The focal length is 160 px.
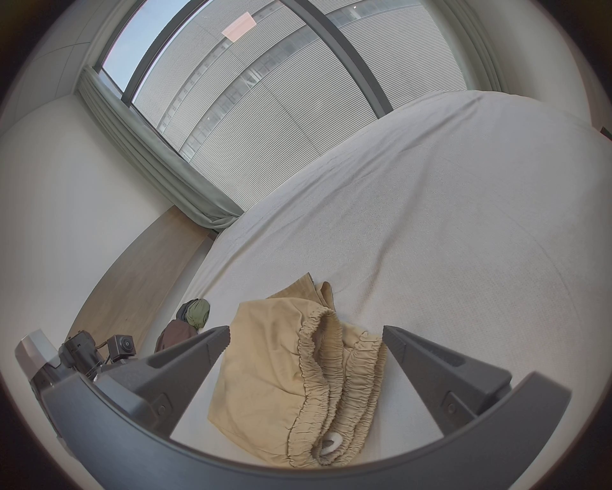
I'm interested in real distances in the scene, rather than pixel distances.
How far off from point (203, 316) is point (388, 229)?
0.567 meters

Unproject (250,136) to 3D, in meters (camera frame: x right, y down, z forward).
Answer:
(-0.391, -0.775, 1.011)

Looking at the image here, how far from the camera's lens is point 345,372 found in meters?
0.136

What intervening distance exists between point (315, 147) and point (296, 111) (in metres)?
0.282

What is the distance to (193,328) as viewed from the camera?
460 millimetres

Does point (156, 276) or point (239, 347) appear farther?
point (156, 276)

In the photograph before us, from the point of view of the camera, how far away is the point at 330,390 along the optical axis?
0.124m

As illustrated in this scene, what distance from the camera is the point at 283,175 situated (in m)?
1.194

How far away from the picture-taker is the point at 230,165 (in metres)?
1.136

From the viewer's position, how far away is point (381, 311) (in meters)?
0.173

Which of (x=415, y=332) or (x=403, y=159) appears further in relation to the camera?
(x=403, y=159)

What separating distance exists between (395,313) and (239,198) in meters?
1.396

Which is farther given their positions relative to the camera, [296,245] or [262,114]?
[262,114]

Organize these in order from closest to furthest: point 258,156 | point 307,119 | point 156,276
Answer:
point 156,276 → point 307,119 → point 258,156

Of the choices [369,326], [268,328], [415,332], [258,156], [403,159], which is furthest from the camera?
[258,156]

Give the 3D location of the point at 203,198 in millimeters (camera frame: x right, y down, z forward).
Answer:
(-794, -371, 1144)

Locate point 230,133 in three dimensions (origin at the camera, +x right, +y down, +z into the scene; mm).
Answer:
(-540, -808, 990)

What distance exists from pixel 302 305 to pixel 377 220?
189 millimetres

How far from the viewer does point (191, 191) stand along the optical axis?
109.7cm

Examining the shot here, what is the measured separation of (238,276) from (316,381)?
0.436m

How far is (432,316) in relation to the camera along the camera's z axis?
0.131 meters

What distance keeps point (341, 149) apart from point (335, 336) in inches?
33.97

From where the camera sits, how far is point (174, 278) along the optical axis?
91.9 cm
